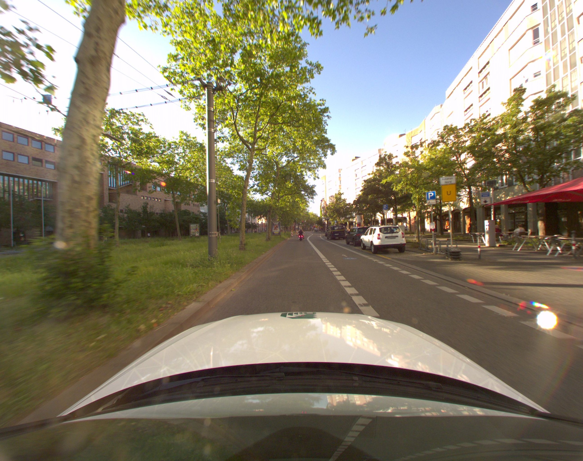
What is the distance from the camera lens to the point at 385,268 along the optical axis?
315 inches

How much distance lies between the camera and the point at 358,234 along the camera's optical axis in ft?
58.4

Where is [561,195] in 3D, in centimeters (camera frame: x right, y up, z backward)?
(1396, 174, -1145)

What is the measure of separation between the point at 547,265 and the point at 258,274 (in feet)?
31.5

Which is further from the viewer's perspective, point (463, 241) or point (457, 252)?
point (463, 241)

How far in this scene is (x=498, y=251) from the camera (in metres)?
10.9

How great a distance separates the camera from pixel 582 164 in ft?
48.1

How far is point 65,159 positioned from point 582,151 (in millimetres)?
25791

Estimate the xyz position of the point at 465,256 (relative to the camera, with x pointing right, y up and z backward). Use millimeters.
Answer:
(7497, -1165, -9621)

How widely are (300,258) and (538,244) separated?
12.8 meters

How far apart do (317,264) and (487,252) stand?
8.48 meters

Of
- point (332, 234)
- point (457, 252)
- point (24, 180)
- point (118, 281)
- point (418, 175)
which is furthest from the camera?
point (24, 180)

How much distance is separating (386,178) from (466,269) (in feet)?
31.4

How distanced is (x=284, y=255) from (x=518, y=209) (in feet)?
107

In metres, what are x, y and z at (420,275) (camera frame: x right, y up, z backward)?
(3.87, -1.42, -6.74)

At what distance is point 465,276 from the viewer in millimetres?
6438

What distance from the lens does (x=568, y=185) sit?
885cm

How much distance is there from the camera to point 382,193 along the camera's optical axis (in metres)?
21.0

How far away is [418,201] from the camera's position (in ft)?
46.1

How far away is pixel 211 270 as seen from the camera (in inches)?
266

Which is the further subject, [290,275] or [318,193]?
[318,193]

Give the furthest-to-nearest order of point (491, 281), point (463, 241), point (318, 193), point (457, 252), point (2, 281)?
point (318, 193), point (463, 241), point (457, 252), point (2, 281), point (491, 281)

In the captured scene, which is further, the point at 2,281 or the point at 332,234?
the point at 332,234
